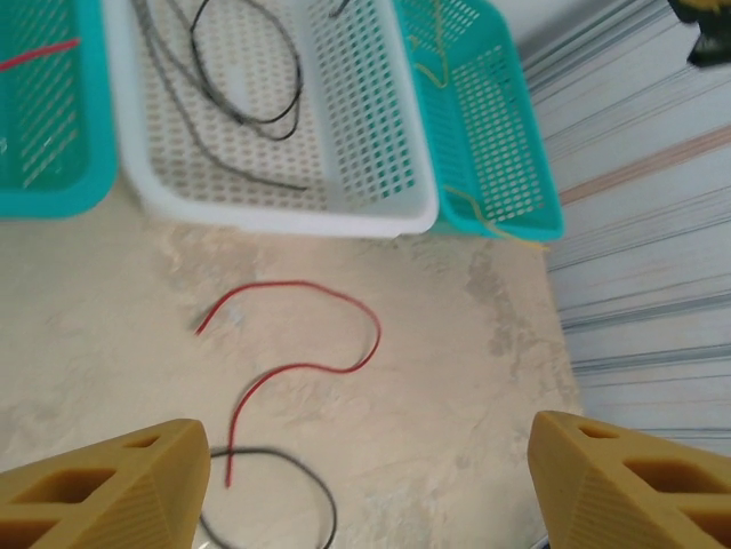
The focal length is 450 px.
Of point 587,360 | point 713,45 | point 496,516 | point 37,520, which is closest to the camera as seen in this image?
point 37,520

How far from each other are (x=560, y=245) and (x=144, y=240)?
0.71 meters

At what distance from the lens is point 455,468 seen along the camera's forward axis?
0.48 meters

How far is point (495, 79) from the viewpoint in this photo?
2.104ft

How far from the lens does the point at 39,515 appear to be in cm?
5.9

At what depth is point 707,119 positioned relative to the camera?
0.65m

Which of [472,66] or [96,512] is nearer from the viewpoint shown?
[96,512]

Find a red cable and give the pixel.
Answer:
(286, 284)

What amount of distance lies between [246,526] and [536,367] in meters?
0.47

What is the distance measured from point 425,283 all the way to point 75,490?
47.8cm

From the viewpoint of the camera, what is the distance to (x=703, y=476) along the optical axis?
2.60 inches

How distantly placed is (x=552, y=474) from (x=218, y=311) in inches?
12.27

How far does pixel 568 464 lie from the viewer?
0.254ft

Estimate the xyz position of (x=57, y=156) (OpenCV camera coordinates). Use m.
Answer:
(-0.168, -0.064, 0.244)

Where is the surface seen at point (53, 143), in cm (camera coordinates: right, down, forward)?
(-17.4, -7.2, 24.9)

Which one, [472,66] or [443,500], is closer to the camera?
[443,500]

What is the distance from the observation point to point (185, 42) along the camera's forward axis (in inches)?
15.48

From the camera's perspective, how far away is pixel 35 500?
0.07 m
